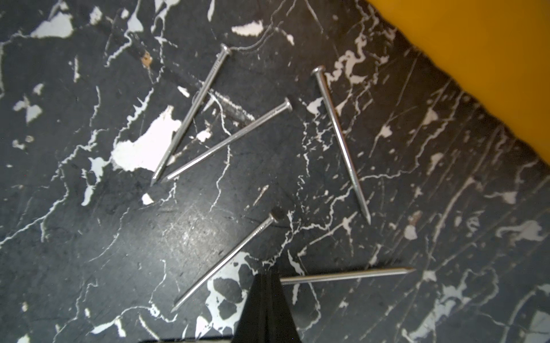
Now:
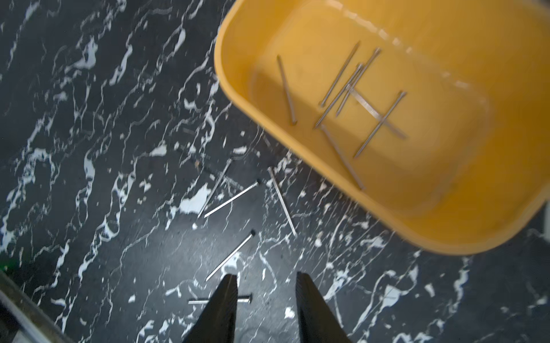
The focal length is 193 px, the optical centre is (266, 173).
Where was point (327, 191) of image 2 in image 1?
[440, 127]
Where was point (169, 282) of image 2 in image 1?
[98, 310]
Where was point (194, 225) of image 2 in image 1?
[146, 198]
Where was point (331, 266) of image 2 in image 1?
[432, 277]
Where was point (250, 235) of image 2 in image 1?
[269, 218]
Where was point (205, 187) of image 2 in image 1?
[169, 114]
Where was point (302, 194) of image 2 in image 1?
[386, 132]
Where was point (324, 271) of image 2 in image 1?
[419, 286]
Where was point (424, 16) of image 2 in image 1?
out of view
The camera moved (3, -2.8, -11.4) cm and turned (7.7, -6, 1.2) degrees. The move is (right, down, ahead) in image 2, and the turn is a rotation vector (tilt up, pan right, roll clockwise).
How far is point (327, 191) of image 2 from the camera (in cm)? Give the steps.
In image 1: (440, 127)
Lens distortion: small
With the camera's turn undone = (440, 127) rotated by (-7.7, 6, -1.2) degrees = (474, 146)
Shift in x = 474 - 327 = 147 px
Pixels from centre = 474 - 266 = 208 px
Depth = (focal length · move right - pixels from centre · move ahead) / shift = (193 · 3 - 208 · (-11.4)) / 147 = (579 - (-2371.2)) / 147 = 2950.2 / 147 = 20.1 cm
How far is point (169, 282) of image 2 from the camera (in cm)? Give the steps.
In image 1: (98, 310)
Lens distortion: small, but non-square pixels can throw off triangulation
Estimated depth ≈ 22.0 cm
